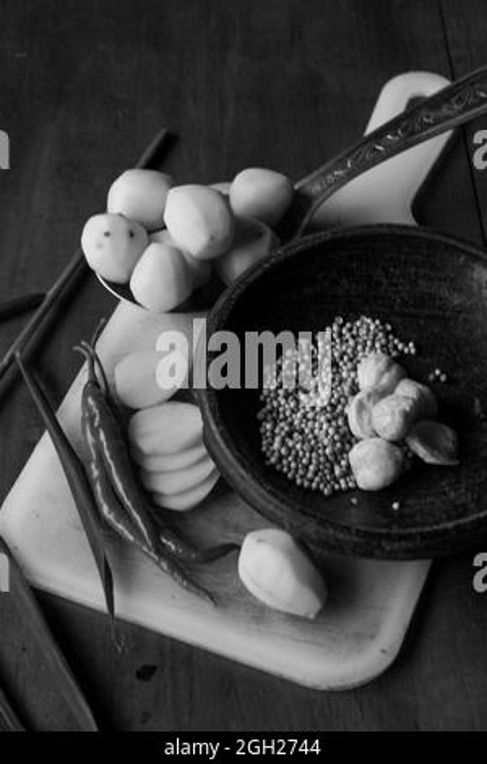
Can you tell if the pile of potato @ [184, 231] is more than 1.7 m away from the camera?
No
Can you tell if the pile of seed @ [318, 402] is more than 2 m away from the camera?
No
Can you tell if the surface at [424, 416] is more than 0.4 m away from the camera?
Yes
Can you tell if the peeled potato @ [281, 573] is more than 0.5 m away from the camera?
Yes
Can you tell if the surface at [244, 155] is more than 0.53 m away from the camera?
Yes
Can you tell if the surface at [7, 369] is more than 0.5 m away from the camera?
Yes
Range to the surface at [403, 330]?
0.841 m
